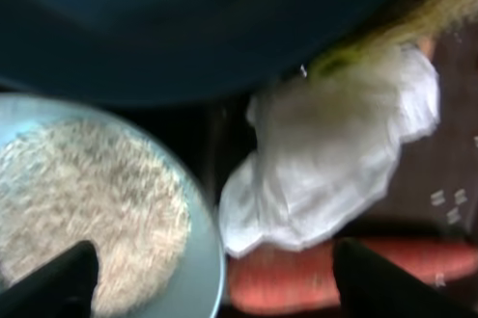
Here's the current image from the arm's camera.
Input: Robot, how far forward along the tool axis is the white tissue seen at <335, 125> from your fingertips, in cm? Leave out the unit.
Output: 4.4
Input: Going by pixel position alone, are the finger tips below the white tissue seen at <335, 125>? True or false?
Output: True
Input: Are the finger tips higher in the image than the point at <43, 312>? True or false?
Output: True
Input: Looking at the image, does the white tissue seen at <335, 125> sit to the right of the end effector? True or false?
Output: True
